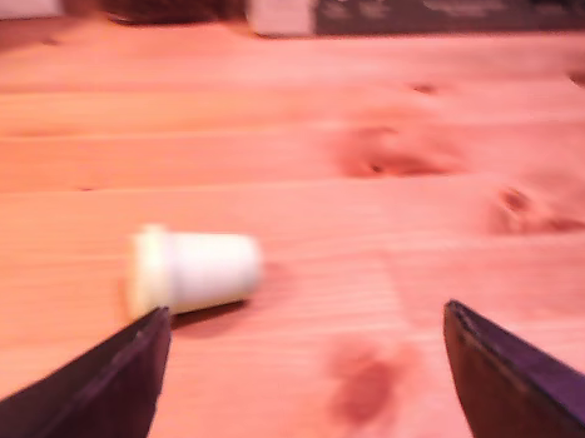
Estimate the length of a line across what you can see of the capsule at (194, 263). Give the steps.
Actual size ≈ 2.8 cm
Endpoints: (194, 233), (194, 310)
Apparent size = 310 - 233 = 77 px
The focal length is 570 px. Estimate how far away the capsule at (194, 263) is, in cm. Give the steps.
Depth = focal length × actual size / apparent size = 570 × 2.8 / 77 = 20.7 cm
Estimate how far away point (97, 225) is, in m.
0.253
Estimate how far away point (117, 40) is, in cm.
40.0
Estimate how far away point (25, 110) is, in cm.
32.5
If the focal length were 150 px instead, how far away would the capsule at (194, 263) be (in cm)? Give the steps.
Depth = focal length × actual size / apparent size = 150 × 2.8 / 77 = 5.5 cm
